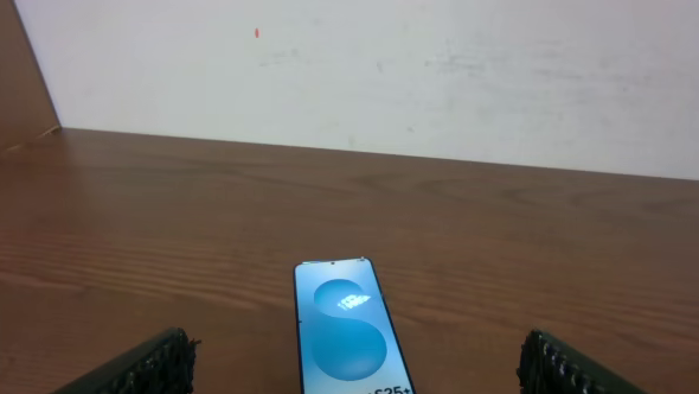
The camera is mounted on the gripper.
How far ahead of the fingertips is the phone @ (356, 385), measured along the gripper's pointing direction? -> 11.2 cm
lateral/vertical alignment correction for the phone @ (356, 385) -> left: 0.2 cm, then down: 14.6 cm
